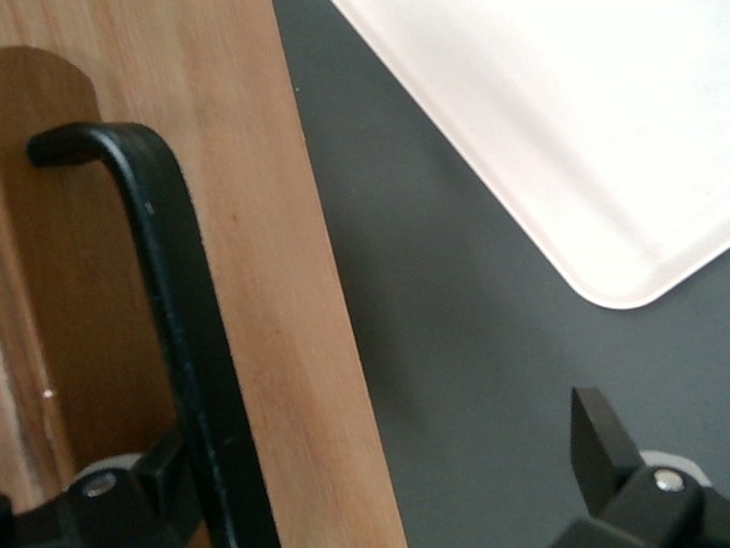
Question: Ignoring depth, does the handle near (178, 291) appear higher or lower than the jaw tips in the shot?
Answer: higher

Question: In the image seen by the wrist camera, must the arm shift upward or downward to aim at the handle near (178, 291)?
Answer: up

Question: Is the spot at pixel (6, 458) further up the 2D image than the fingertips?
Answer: no

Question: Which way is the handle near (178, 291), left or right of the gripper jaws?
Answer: left

